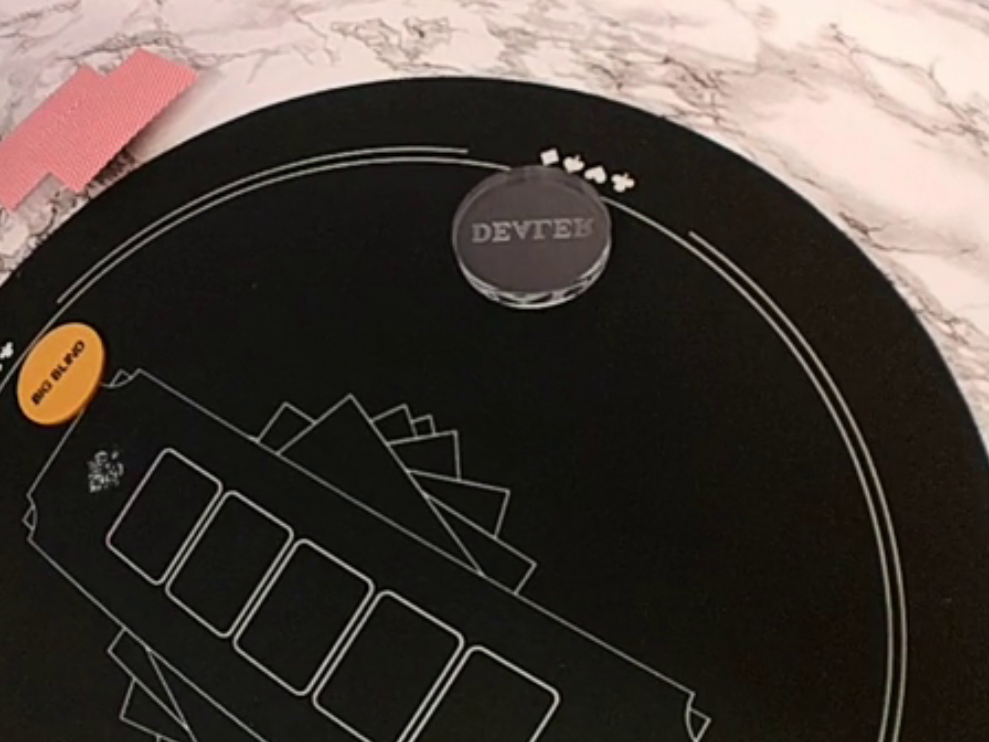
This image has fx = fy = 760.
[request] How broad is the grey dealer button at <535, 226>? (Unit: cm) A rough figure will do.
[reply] 6
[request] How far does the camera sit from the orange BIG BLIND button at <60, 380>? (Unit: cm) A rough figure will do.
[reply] 32
